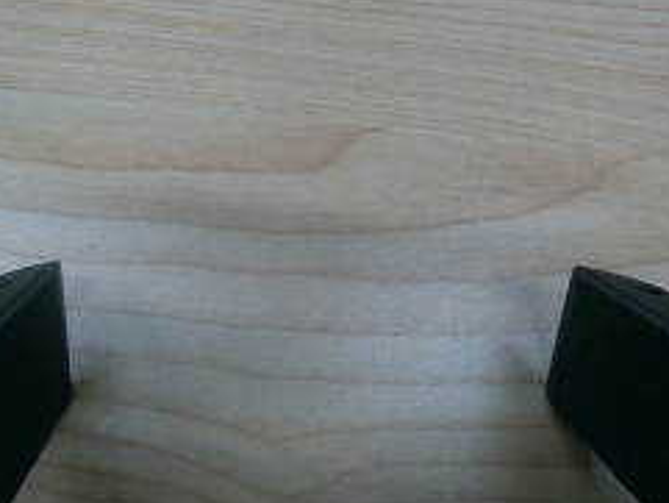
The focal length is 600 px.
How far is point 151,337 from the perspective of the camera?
0.117 m

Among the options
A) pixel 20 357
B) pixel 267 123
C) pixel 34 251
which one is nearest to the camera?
pixel 20 357

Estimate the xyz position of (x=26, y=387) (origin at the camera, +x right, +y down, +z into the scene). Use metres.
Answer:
(-0.040, 0.018, 0.072)

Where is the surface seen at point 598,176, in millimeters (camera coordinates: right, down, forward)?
(60, -17, 150)

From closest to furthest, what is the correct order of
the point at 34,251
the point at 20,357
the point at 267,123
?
the point at 20,357
the point at 34,251
the point at 267,123

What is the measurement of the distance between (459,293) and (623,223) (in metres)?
0.043

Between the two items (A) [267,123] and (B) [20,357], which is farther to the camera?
(A) [267,123]

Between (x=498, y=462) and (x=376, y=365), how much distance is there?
0.090ft

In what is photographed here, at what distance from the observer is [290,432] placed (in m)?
0.112

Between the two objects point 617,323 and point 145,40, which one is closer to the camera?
point 617,323

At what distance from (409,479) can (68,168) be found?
0.100m

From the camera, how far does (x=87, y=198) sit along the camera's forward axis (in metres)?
0.130

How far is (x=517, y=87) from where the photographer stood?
16.2 centimetres

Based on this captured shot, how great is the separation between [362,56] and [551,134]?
0.050 m

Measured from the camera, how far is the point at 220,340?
119mm

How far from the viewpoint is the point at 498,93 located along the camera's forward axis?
16.0 centimetres

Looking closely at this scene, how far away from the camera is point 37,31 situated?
15.3 cm

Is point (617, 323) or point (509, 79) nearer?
point (617, 323)

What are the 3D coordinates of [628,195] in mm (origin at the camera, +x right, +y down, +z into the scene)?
(66, -12, 148)

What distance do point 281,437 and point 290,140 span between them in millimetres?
70

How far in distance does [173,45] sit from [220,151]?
0.037m

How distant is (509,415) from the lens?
114 mm

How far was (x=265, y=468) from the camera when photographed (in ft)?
0.355
